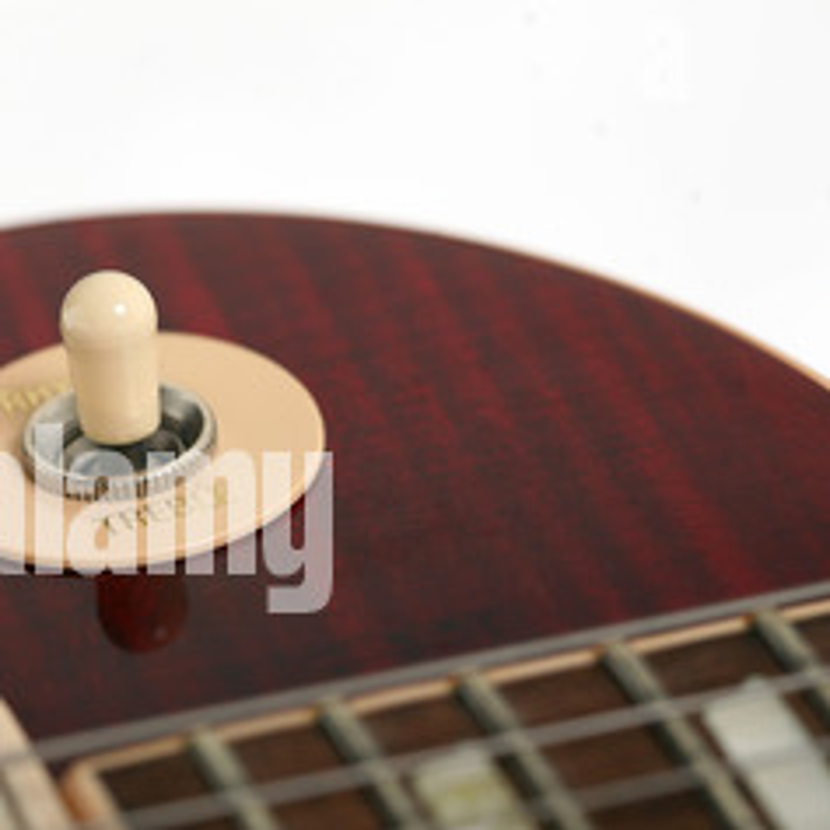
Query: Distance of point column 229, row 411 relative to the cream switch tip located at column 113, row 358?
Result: 1.8 centimetres
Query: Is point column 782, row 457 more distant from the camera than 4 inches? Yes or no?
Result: yes
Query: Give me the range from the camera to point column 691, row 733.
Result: 23.1 centimetres
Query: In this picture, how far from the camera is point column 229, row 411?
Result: 26.9 centimetres
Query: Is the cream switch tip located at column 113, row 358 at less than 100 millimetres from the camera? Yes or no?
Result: no
